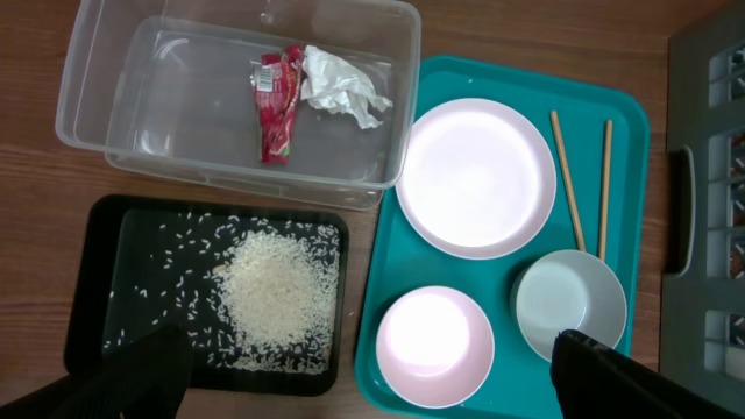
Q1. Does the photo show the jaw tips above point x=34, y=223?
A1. no

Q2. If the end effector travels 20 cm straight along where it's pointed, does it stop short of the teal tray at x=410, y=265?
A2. yes

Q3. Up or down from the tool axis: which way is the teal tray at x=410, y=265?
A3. down

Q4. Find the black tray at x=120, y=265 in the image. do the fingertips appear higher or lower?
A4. lower

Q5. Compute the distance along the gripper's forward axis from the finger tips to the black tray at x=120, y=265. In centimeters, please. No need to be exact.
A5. 28 cm

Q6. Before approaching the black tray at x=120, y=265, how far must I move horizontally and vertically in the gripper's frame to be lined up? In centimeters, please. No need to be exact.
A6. left: 28 cm, down: 17 cm

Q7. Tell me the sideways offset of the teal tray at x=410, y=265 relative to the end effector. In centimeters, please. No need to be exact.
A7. right: 4 cm

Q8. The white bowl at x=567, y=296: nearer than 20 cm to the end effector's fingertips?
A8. no

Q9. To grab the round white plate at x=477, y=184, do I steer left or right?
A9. right

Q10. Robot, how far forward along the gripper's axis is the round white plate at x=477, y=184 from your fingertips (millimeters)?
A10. 346 mm

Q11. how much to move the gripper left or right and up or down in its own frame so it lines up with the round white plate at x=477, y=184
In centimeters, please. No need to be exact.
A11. right: 12 cm, down: 10 cm

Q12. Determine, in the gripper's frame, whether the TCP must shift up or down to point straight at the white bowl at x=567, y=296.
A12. down

